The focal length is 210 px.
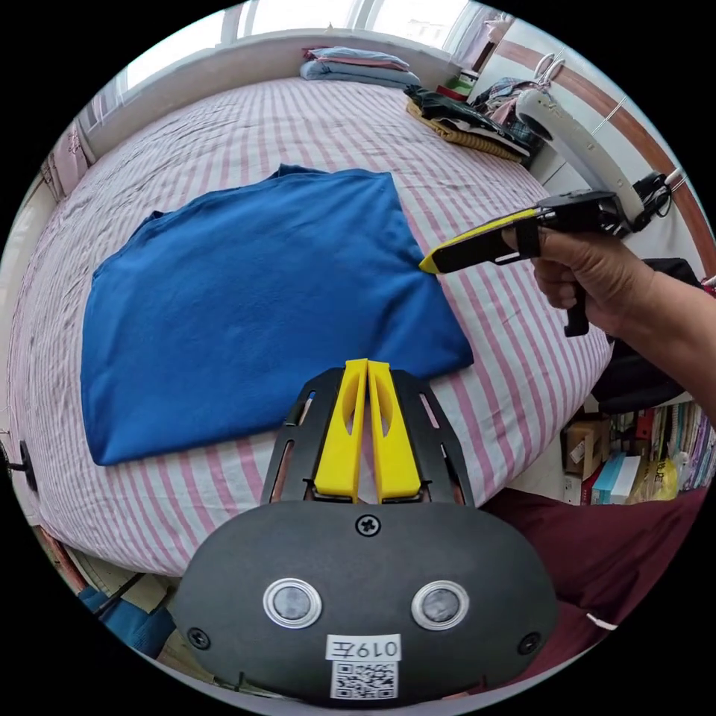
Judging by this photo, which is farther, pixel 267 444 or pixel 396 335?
pixel 396 335

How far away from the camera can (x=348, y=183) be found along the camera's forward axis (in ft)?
0.882

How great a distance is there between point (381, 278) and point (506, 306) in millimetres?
202

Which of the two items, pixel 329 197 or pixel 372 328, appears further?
pixel 329 197

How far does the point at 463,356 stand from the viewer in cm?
23.3

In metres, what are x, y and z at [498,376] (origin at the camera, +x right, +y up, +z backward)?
(0.183, -0.017, -0.243)

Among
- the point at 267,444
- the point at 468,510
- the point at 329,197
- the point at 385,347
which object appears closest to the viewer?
the point at 468,510

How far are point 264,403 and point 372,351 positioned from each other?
0.403ft

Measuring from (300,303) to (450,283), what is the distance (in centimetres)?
20.1

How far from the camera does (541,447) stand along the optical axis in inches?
9.46

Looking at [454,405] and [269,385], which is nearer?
[269,385]

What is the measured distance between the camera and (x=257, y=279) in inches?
8.51

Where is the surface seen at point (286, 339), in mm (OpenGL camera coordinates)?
(-77, 24, -210)

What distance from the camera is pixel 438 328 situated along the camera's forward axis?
237mm

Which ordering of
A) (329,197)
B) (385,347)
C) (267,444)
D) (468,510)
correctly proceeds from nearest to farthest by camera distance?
(468,510) < (267,444) < (385,347) < (329,197)

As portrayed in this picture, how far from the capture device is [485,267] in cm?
28.1

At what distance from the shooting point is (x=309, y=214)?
24.6 cm

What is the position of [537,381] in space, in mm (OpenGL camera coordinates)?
(270, -28, -252)

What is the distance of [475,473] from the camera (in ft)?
0.684

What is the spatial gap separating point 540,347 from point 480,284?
145 millimetres

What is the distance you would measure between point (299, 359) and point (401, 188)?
34.7 cm

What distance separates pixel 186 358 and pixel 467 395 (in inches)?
12.95

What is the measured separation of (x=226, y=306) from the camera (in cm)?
20.5
